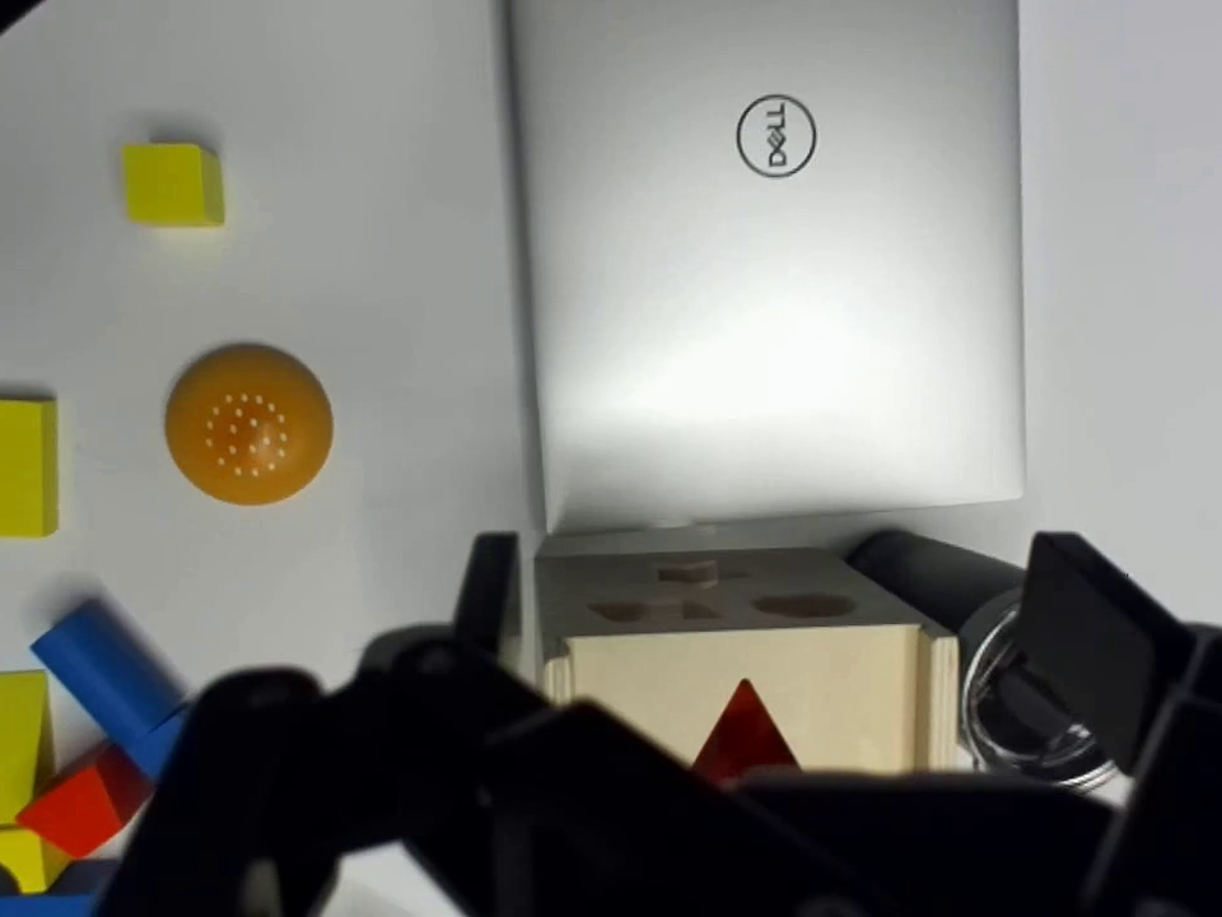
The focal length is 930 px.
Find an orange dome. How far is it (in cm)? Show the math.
Location: (248, 424)
Edge pixels: (164, 424), (334, 424)
Span in the image = 334 - 164 = 170 px
Real span ≈ 7.0 cm
Distance = focal length × real span / span in the image = 930 × 7.0 / 170 = 38.3 cm
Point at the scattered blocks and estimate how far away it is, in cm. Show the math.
Location: (12, 469)
Edge pixels: (14, 400), (14, 538)
Span in the image = 538 - 400 = 138 px
Real span ≈ 5.9 cm
Distance = focal length × real span / span in the image = 930 × 5.9 / 138 = 39.8 cm
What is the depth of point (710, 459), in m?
0.433
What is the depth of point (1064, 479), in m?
0.463
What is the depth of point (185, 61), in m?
0.395
